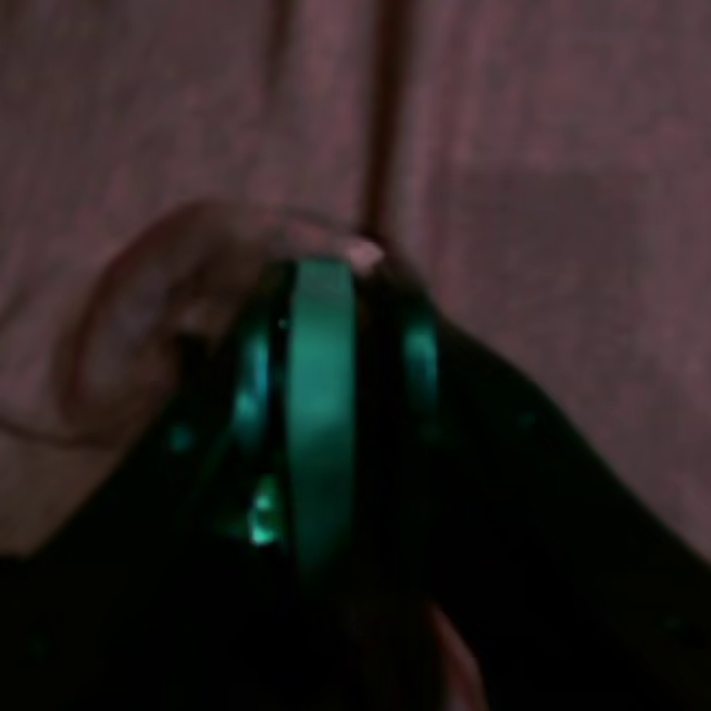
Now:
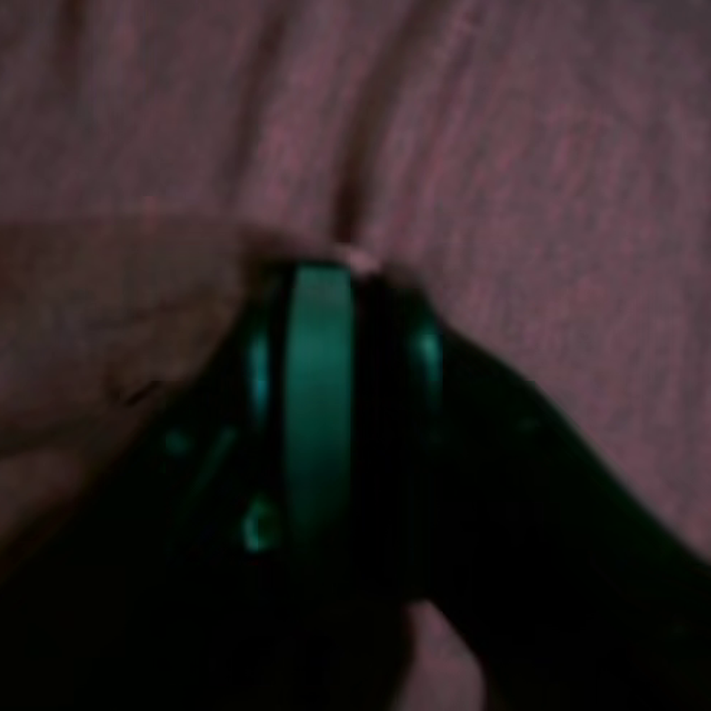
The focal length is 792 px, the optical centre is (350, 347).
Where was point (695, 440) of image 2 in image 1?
out of view
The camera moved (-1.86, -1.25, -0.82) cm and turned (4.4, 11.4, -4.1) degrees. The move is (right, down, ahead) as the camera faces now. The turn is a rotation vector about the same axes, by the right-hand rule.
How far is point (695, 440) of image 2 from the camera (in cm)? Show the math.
Same point in image 1: out of view, so can't triangulate
Estimated depth ≈ 16.5 cm
